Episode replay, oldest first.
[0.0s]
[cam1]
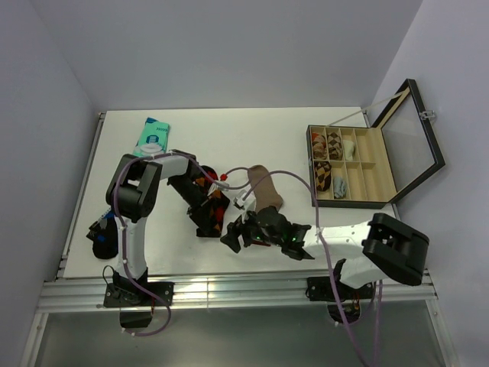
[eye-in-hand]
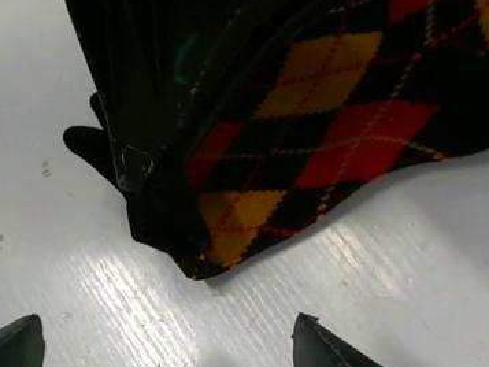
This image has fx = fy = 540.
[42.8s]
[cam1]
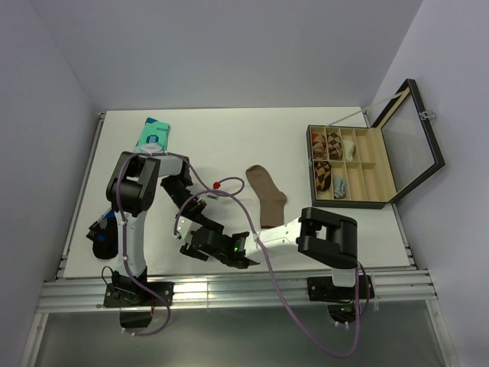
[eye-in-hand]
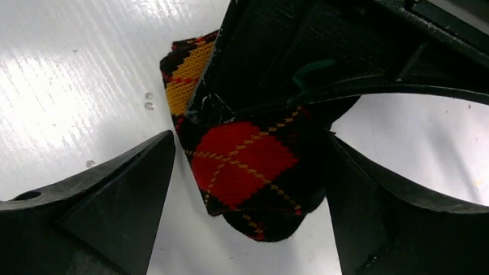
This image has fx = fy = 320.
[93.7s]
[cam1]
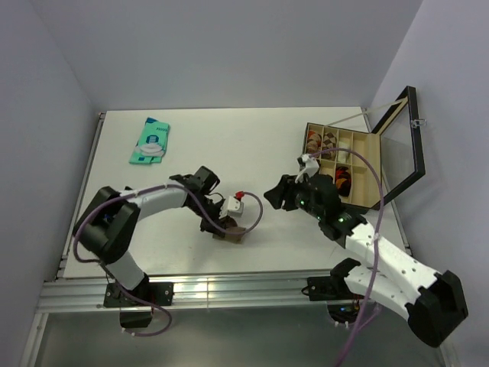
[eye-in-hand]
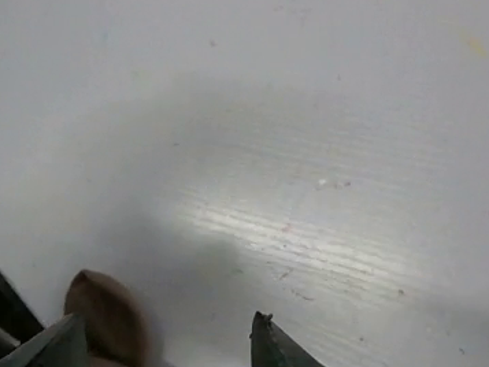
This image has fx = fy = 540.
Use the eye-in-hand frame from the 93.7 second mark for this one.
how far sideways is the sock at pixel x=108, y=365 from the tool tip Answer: Looks like 3.9cm to the left.
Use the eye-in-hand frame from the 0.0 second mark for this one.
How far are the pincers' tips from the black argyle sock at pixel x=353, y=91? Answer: approx 13.5cm
